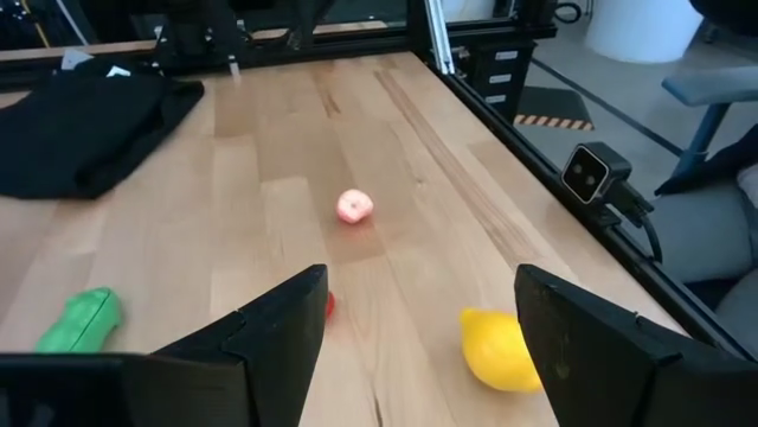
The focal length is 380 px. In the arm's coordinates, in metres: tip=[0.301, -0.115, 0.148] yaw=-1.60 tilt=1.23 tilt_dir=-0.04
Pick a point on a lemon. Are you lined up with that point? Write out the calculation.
Lemon: pixel (498, 350)
Spot straight below the gripper: below the picture
Offset right in the picture ≈ 0.061 m
Offset up in the picture ≈ 0.051 m
Picture right, in the arm's axes = (cos(yaw), sin(yaw)) = (cos(-1.60), sin(-1.60)) = (-0.029, -1.000)
Picture up, in the arm's axes = (-sin(yaw), cos(yaw)) = (1.000, -0.029)
Move = offset right · picture right + offset up · picture up = 0.061 · (-0.029, -1.000) + 0.051 · (1.000, -0.029) = (0.049, -0.062) m
Target = tip + move = (0.301, -0.115) + (0.049, -0.062) = (0.350, -0.177) m
Distance to move = √(0.049² + (-0.062)²) = 0.079 m
Lined up (within 0.02 m)? 0.079 ≥ 0.02, so no
